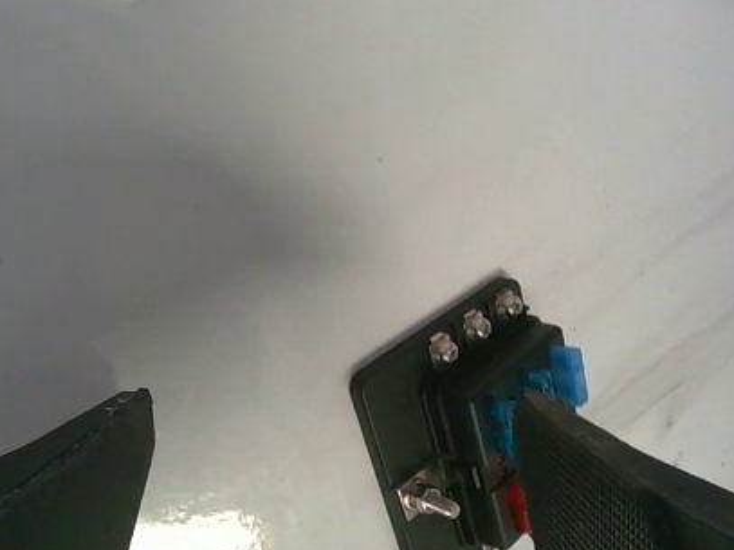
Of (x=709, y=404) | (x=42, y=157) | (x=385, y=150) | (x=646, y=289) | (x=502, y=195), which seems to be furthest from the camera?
(x=709, y=404)

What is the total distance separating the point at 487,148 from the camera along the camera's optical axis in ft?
0.722

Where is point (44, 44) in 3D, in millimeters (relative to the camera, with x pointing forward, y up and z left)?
(135, 45, 63)

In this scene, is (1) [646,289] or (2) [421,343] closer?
(2) [421,343]

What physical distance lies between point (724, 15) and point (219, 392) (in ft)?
0.884

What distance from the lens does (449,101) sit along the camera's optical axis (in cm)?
20.8

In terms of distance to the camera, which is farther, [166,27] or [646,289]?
[646,289]

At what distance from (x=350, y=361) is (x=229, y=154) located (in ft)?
0.213

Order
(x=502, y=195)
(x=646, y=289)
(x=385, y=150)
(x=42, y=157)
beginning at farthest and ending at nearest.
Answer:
(x=646, y=289) > (x=502, y=195) > (x=385, y=150) > (x=42, y=157)

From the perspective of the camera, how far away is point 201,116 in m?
0.158

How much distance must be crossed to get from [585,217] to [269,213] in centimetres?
13.2

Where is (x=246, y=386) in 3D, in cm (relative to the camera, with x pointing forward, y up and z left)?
(17.1, -2.8, 3.0)

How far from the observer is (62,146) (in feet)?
0.456

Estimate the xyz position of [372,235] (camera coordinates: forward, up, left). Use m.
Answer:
(0.193, 0.011, -0.001)

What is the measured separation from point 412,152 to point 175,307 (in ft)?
0.266

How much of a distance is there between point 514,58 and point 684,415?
191 mm

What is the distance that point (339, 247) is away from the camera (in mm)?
186

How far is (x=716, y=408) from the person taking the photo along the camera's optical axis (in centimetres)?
34.4

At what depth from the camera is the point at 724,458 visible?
0.354 m

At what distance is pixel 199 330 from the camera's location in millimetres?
162

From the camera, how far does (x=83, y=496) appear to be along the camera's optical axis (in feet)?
0.352

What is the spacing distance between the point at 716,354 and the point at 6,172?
31.4cm

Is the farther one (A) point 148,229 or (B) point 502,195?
(B) point 502,195
